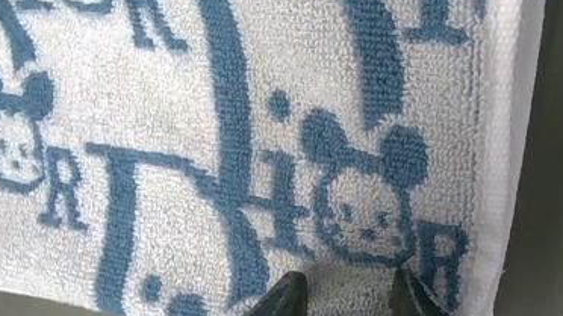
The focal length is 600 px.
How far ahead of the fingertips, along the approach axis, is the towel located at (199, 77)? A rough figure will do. 40 mm
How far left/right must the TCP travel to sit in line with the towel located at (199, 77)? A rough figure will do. 38 mm left
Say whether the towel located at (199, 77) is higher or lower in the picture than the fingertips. higher
